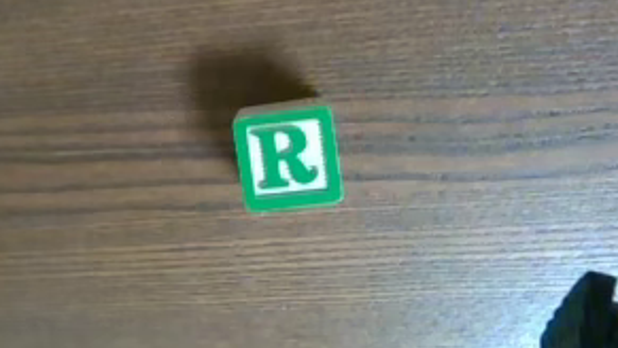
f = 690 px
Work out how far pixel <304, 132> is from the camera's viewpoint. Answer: In camera coordinates, pixel <304, 132> has a depth of 8.5 inches.
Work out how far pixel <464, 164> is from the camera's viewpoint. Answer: In camera coordinates, pixel <464, 164> has a depth of 9.9 inches.
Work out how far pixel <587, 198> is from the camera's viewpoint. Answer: In camera coordinates, pixel <587, 198> has a depth of 10.1 inches.
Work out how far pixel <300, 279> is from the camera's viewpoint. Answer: In camera coordinates, pixel <300, 279> has a depth of 10.1 inches.
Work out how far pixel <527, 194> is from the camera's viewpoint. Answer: In camera coordinates, pixel <527, 194> has a depth of 10.1 inches.
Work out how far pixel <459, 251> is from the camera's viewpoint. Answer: In camera coordinates, pixel <459, 251> has a depth of 10.2 inches.
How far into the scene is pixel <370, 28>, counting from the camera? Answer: The distance from the camera to pixel <370, 28> is 9.5 inches.
